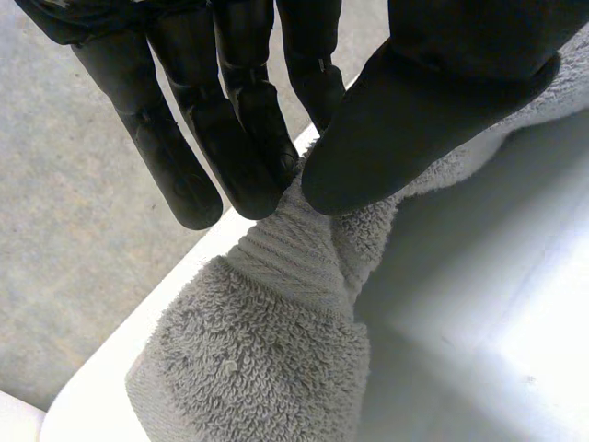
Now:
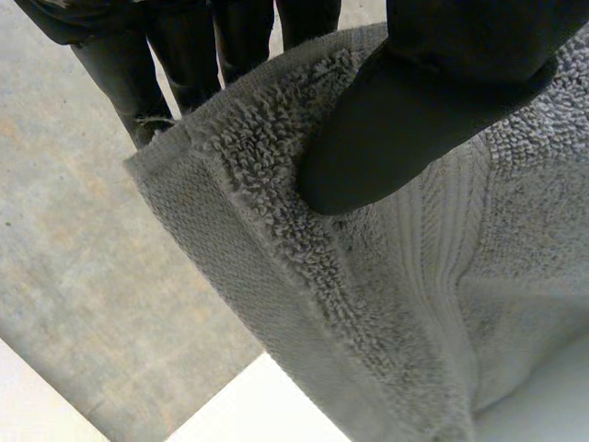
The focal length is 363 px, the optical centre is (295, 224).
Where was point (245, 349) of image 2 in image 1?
[150, 267]
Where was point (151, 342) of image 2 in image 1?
[28, 272]
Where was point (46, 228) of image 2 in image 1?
out of view
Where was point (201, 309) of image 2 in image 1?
[86, 228]
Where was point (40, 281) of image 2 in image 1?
out of view
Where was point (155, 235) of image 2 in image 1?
[3, 141]
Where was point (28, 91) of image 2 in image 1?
out of view
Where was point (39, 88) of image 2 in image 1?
out of view
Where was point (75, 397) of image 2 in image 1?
out of view
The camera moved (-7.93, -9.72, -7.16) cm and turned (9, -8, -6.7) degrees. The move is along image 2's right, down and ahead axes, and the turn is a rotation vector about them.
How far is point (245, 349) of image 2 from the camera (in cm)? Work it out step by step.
Same point in image 1: (150, 267)
Lens distortion: small
With the camera's turn undone = (150, 267) rotated by (-9, 8, 6.7) degrees = (196, 309)
Shift in x = 196 - 245 = -49 px
Pixels from centre = 196 - 295 = -99 px
Depth = (focal length * move right - pixels from centre * move ahead) / shift = (363 * (-7.93) - (-99) * (-7.16)) / (-49) = (-2878.59 - 708.84) / (-49) = -3587.43 / (-49) = 73.2 cm
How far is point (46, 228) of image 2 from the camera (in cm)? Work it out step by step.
Same point in image 1: out of view, so can't triangulate
Depth ~ 60.1 cm
